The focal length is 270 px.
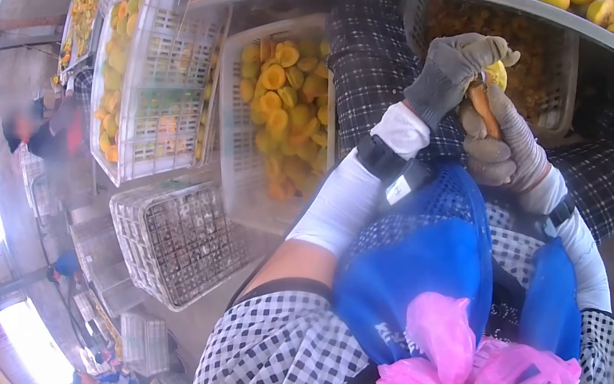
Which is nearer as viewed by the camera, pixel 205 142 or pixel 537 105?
pixel 537 105

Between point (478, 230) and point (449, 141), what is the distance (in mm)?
191

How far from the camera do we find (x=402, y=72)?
0.354 meters

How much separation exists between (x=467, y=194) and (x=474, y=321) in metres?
0.128

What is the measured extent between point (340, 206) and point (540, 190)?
24.6 cm

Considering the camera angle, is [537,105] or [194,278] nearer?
[537,105]

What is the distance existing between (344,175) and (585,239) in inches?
12.70

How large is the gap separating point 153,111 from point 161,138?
0.085m

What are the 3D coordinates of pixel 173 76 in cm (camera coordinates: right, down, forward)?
(-36.3, -29.9, 61.8)

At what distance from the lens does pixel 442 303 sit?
0.127 meters

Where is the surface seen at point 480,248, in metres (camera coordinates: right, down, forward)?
(0.146, 0.050, 0.196)

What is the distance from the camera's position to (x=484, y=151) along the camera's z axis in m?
0.237

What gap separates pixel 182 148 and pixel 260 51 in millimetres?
365

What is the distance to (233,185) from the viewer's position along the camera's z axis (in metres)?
0.780

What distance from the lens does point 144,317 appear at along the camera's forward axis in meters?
1.793

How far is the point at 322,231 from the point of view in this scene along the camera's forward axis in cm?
32.0

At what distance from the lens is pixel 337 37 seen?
0.368 meters

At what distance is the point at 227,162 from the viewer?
2.505 feet

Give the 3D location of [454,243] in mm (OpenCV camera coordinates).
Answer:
(122, 44, 201)

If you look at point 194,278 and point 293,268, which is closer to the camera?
point 293,268

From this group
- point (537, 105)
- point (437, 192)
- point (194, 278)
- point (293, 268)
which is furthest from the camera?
point (194, 278)

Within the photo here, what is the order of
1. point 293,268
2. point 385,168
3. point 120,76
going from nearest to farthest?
1. point 293,268
2. point 385,168
3. point 120,76

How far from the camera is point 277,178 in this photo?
872mm
